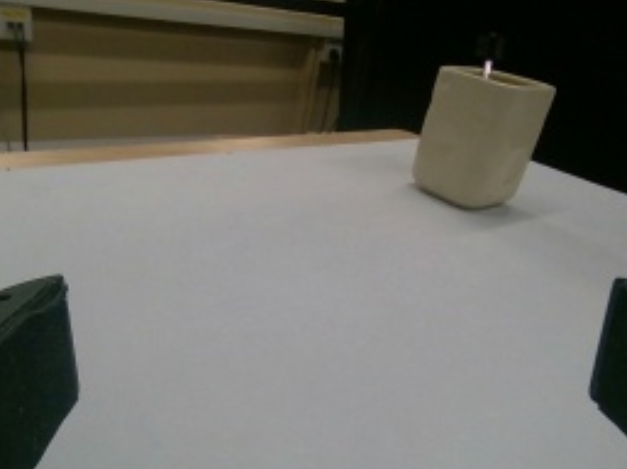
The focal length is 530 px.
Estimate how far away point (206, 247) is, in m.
0.335
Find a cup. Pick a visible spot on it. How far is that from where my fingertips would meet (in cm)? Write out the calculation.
Where the fingertips would meet: pixel (323, 323), depth: about 11.4 cm
Cup: pixel (484, 133), depth: about 43.8 cm
Ahead = object depth - fingertip depth = 43.8 - 11.4 = 32.4 cm
Right of the fingertips: about 16.1 cm
Down from the fingertips: about -13.6 cm
Distance = sqrt(ahead^2 + right^2 + down^2) = sqrt(32.4^2 + 16.1^2 + (-13.6)^2) = 38.7 cm
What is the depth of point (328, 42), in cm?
182.6
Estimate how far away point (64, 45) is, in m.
1.432
